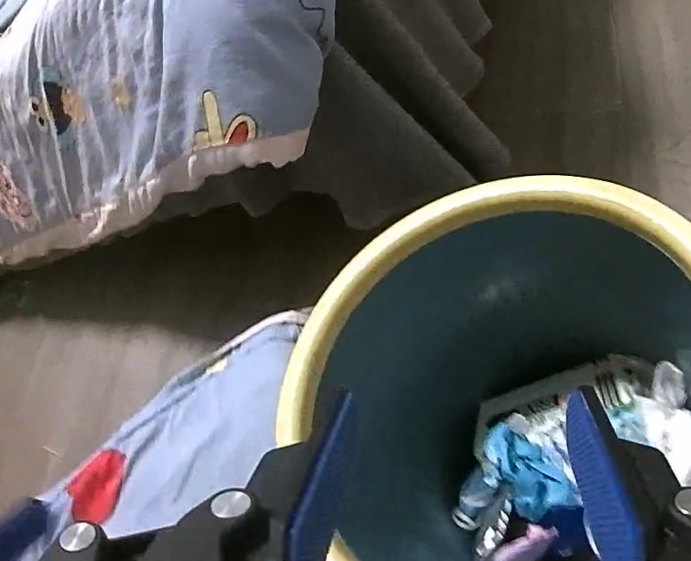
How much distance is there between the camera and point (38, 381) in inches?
43.22

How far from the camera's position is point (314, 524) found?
0.278 ft

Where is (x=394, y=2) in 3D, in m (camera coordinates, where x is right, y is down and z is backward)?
(0.035, -0.254, -0.443)

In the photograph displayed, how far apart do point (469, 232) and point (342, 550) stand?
0.199 meters

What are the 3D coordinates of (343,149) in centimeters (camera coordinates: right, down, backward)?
(-0.4, -12.1, -48.8)

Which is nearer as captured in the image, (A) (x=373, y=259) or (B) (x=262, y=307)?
(A) (x=373, y=259)

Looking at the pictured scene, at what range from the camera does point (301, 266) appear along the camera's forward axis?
0.774 meters

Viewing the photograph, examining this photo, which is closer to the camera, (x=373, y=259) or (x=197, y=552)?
(x=197, y=552)

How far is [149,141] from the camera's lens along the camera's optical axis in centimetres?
49.1

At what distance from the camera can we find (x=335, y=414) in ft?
0.362

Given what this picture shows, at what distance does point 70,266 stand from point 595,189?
4.369 ft

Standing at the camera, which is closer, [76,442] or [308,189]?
[308,189]

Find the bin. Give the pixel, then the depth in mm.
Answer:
(382, 243), 332 mm

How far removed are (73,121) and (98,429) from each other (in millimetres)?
535

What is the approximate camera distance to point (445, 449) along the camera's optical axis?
0.414 meters

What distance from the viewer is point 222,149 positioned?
0.346 meters

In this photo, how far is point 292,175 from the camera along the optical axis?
1.873ft

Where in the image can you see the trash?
[557, 469]

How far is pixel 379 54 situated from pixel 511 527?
391mm
